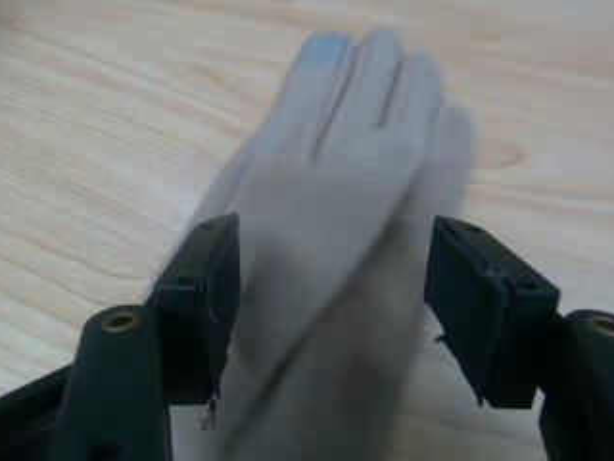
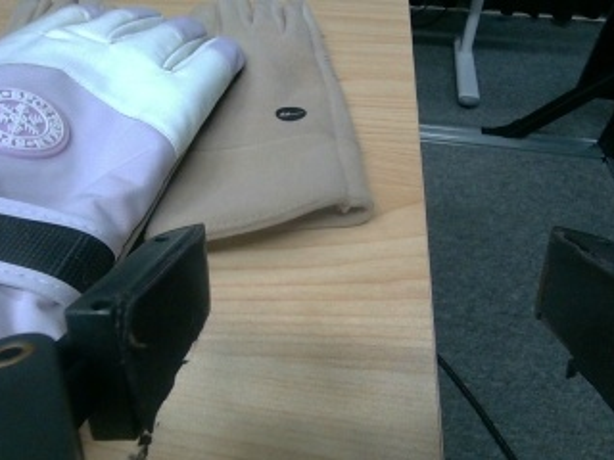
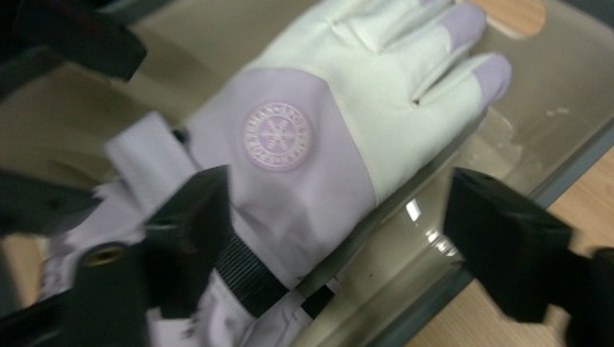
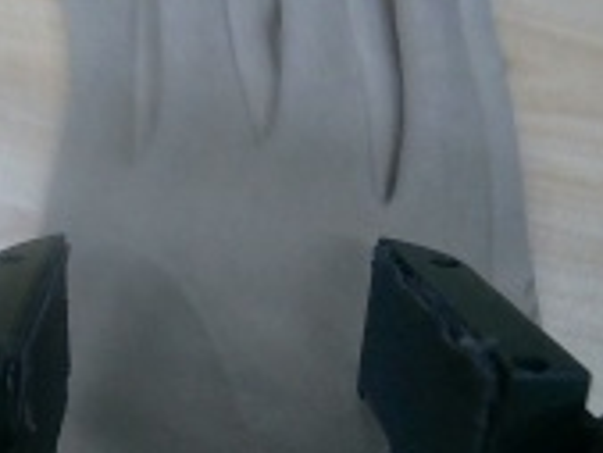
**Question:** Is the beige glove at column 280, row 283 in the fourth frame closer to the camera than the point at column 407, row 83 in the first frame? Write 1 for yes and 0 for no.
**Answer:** 1

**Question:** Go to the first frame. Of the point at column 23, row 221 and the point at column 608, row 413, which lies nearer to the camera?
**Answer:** point at column 608, row 413

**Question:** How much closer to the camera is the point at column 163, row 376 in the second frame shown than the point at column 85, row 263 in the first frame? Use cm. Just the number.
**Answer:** 6.3

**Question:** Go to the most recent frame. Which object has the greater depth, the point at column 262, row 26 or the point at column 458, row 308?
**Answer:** point at column 262, row 26

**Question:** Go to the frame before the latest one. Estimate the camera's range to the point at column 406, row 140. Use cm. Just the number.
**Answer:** 13.2

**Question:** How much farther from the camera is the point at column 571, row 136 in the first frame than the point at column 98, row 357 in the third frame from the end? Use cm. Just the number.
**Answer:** 9.6

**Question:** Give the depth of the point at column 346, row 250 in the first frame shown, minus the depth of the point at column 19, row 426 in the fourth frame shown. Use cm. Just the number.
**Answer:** 4.4

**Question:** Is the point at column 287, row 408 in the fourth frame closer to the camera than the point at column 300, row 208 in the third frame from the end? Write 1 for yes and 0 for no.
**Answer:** 1

